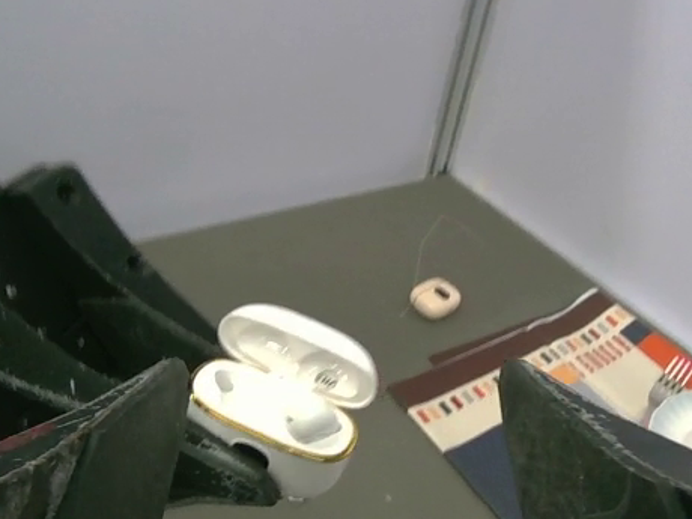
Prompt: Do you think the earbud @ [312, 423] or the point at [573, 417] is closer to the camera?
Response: point at [573, 417]

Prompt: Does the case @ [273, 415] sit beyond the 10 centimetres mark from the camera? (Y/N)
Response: Y.

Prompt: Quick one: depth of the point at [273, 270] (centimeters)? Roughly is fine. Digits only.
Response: 67

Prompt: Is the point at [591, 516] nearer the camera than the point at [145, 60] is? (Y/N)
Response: Y.

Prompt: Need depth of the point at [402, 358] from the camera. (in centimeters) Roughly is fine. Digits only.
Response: 58

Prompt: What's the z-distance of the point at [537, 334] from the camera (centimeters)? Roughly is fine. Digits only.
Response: 64

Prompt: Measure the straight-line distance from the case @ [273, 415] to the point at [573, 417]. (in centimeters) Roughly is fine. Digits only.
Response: 9

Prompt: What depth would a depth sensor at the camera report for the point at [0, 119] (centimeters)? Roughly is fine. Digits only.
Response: 58

